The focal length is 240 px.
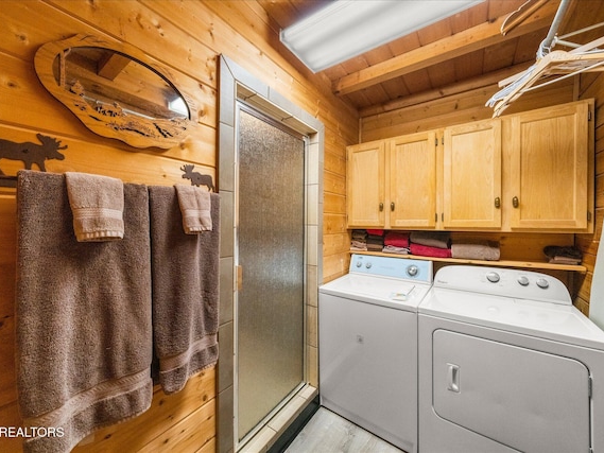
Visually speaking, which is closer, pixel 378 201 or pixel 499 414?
pixel 499 414

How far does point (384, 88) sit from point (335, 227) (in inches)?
52.6

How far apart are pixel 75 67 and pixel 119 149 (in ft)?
0.81

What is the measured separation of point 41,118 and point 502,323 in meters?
2.00

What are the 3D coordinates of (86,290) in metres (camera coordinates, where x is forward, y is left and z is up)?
(0.68, 0.60, -0.18)

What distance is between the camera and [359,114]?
2529mm

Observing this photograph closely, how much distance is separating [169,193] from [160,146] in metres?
0.21

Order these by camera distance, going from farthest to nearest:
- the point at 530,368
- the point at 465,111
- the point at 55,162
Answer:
the point at 465,111
the point at 530,368
the point at 55,162

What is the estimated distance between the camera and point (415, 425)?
4.73 ft

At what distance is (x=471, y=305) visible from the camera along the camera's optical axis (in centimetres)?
146

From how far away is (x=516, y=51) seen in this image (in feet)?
5.42

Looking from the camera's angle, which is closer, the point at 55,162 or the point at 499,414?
the point at 55,162

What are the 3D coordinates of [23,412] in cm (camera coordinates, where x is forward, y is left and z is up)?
(56, 64, -43)

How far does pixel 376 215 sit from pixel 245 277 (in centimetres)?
126

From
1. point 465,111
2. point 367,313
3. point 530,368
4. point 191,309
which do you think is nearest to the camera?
point 191,309

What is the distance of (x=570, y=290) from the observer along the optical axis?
5.26 ft

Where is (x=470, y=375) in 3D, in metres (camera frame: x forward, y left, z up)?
(1.26, -0.91, -0.80)

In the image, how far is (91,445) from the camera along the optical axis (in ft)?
2.51

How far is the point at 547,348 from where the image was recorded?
3.59 ft

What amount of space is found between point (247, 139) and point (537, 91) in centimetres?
221

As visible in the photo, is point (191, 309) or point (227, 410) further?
point (227, 410)

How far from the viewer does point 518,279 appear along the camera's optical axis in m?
1.57

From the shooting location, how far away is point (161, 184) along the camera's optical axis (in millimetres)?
939
